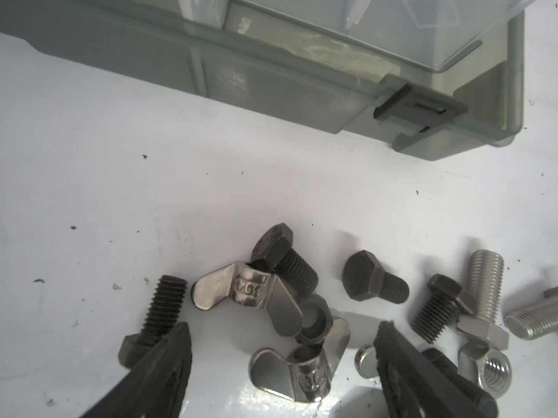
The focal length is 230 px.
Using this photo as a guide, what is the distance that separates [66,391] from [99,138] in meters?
0.108

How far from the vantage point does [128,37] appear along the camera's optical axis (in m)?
0.088

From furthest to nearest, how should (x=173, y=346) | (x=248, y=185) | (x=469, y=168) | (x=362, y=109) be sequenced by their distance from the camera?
(x=469, y=168) → (x=248, y=185) → (x=362, y=109) → (x=173, y=346)

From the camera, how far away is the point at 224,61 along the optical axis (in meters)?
0.091

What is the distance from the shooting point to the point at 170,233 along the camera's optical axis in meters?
0.120

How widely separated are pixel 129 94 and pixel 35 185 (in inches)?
2.31

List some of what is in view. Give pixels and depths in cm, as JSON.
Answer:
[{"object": "black screw", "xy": [159, 310], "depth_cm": 10.4}, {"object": "silver wing nut", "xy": [297, 373], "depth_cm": 11.1}]

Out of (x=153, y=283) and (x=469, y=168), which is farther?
(x=469, y=168)

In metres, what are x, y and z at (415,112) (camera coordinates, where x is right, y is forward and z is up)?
(0.057, 0.096, 0.038)

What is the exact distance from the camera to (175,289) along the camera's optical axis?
4.26 inches

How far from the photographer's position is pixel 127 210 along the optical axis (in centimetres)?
11.7

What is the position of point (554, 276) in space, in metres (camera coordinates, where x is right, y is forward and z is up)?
(0.194, 0.161, -0.044)

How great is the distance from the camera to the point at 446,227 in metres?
0.149

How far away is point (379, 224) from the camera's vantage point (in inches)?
5.54

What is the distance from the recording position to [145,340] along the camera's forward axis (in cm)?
9.9

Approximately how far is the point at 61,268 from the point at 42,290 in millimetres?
11

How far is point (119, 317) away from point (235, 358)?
0.058 meters

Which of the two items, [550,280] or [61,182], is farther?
[550,280]
